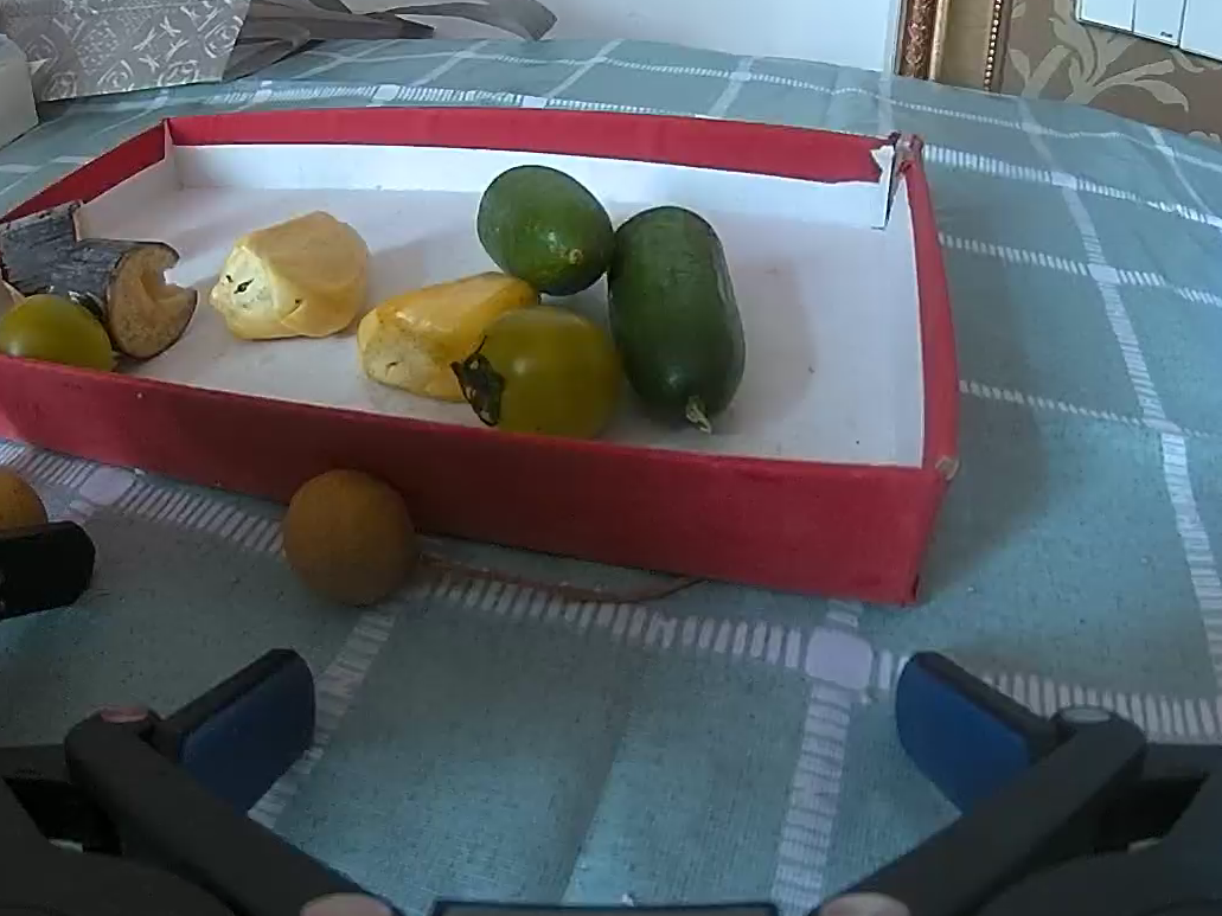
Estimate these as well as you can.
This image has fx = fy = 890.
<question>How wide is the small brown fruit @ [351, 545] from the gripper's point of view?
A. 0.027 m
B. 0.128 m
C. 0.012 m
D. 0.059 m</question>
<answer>A.</answer>
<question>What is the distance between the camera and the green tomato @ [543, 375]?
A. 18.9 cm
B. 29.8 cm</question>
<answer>A.</answer>
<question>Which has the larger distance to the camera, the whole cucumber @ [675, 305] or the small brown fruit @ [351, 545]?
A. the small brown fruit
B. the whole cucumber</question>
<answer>B.</answer>
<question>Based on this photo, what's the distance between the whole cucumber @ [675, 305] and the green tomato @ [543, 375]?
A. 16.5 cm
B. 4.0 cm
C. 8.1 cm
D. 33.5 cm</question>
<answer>B.</answer>
